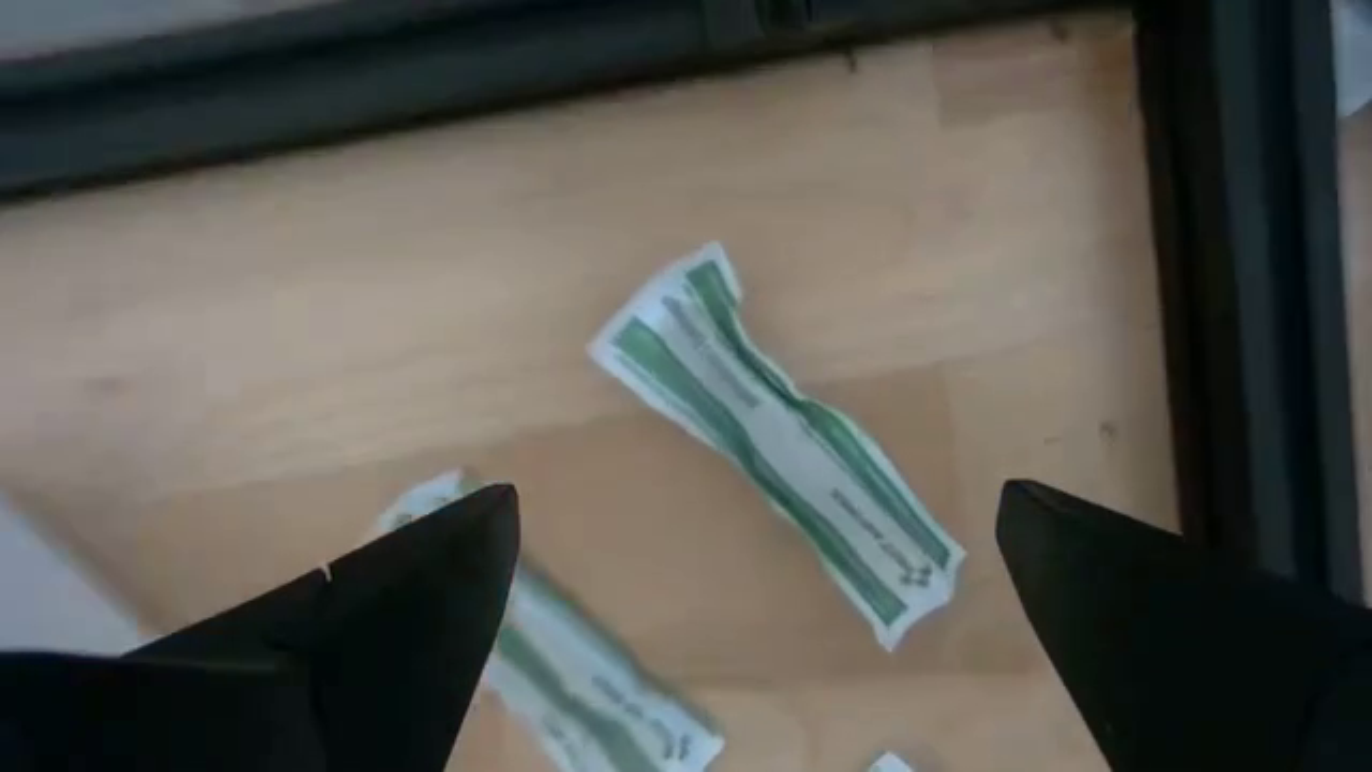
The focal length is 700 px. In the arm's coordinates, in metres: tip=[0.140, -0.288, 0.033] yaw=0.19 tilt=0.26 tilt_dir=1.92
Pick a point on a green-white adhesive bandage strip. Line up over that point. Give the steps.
Green-white adhesive bandage strip: pixel (674, 346)
Spot straight below the gripper: (747, 460)
Offset right in the image ≈ -0.016 m
Offset up in the image ≈ 0.023 m
Image right, in the arm's axes = (cos(yaw), sin(yaw)) = (cos(0.19), sin(0.19)) = (0.982, 0.189)
Image up, in the arm's axes = (-sin(yaw), cos(yaw)) = (-0.189, 0.982)
Move = offset right * image right + offset up * image up = -0.016 * (0.982, 0.189) + 0.023 * (-0.189, 0.982) = (-0.020, 0.020) m
New position = tip + move = (0.140, -0.288) + (-0.020, 0.020) = (0.120, -0.268) m
Length of the move = sqrt((-0.020)^2 + 0.020^2) = 0.028 m
Lined up already (within 0.02 m)? 0.028 >= 0.02, so no
